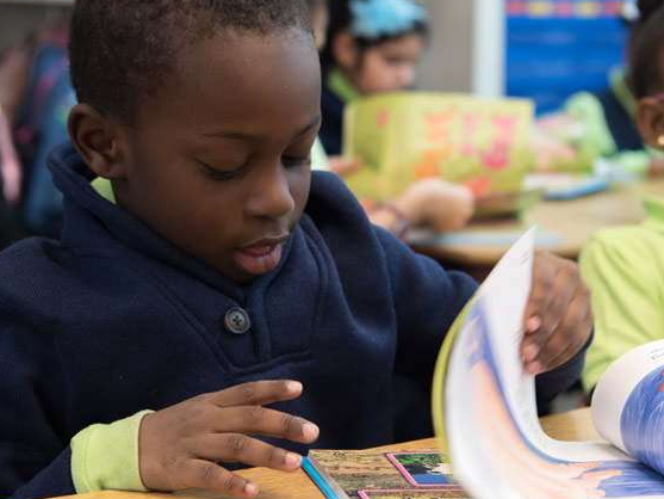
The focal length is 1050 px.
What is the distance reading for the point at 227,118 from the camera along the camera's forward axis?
0.87 metres

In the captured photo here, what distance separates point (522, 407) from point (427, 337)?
34 centimetres

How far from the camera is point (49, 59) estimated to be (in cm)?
359

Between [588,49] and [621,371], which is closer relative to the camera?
[621,371]

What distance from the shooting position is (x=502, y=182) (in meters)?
2.08

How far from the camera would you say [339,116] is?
271 centimetres

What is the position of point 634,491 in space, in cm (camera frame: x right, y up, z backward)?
(21, -17, -74)

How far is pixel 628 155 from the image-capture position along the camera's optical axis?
10.9 feet

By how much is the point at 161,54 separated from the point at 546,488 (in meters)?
0.47

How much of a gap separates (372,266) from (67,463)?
1.27ft

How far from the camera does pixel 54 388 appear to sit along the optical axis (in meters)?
0.92

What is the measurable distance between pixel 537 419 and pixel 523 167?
4.18 ft

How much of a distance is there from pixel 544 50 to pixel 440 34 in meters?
0.50

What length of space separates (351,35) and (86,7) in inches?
81.4

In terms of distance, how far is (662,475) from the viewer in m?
0.78

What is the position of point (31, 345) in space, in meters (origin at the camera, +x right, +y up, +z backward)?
(-0.26, -0.08, -0.91)

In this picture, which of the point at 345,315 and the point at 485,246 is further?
the point at 485,246

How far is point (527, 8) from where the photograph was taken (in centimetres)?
471

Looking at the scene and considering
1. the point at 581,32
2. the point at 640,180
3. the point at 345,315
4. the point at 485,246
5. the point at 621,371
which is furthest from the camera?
the point at 581,32

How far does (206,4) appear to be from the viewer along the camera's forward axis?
89 centimetres

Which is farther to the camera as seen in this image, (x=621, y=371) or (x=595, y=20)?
(x=595, y=20)

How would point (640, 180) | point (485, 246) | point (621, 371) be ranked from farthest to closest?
point (640, 180) → point (485, 246) → point (621, 371)

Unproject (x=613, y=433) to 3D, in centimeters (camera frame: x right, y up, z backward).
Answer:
(22, -15, -83)
